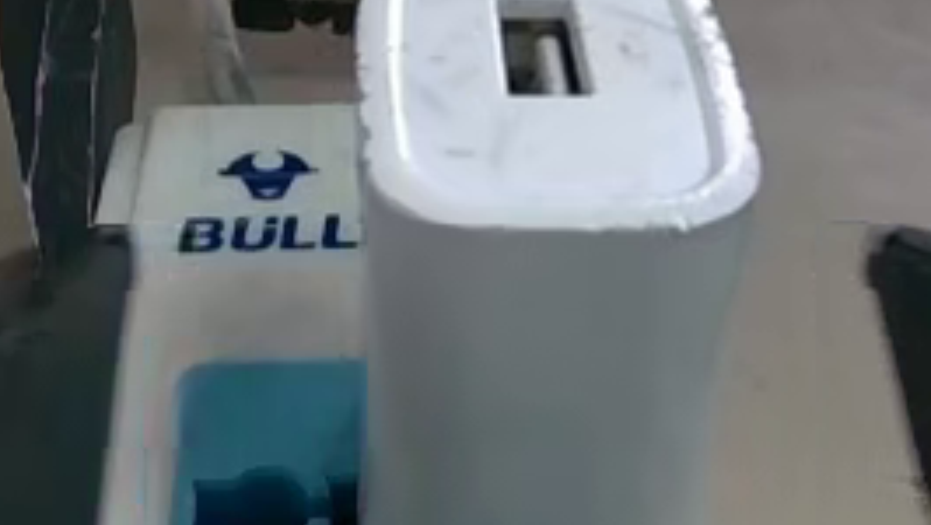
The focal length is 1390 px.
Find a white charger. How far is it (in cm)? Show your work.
Pixel: (544, 306)
Edge pixels: (367, 311), (727, 308)
Span in the image = √((727 - 367)² + (311 - 308)²) = 360 px
Actual span ≈ 2.2 cm
Depth = focal length × actual span / span in the image = 1390 × 2.2 / 360 = 8.5 cm
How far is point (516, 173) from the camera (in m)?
0.083
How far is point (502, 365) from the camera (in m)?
0.083
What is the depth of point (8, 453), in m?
0.075
